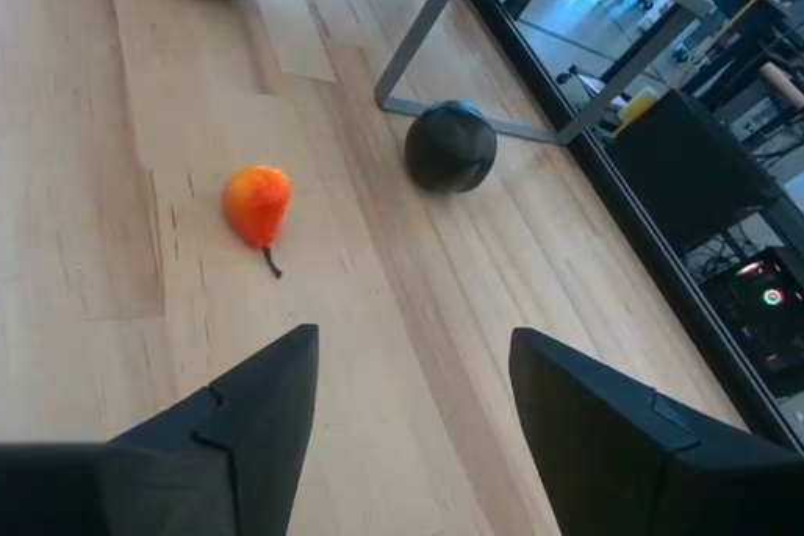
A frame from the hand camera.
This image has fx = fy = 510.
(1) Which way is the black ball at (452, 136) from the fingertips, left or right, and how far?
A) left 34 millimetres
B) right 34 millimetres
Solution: B
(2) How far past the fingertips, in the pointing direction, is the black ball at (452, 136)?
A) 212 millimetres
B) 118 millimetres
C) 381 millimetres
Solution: A
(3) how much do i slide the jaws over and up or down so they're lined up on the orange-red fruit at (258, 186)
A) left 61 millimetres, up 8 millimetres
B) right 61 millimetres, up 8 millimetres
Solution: A
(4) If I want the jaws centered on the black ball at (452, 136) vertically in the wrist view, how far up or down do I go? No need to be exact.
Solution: up 17 millimetres
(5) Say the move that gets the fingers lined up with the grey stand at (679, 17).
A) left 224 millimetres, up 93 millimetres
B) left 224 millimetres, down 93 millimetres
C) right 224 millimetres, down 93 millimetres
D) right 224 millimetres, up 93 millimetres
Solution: D
